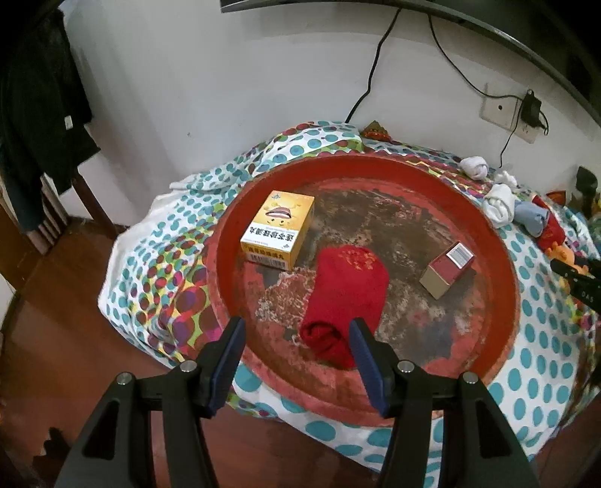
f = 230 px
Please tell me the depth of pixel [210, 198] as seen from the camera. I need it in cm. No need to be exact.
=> 55 cm
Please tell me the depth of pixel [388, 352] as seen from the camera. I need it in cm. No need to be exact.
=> 8 cm
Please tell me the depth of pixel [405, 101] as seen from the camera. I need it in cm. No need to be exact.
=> 35 cm
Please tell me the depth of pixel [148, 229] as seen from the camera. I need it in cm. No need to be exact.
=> 48 cm
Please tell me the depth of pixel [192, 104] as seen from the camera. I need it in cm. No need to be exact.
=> 46 cm
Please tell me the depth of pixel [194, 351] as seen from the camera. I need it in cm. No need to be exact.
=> 18 cm
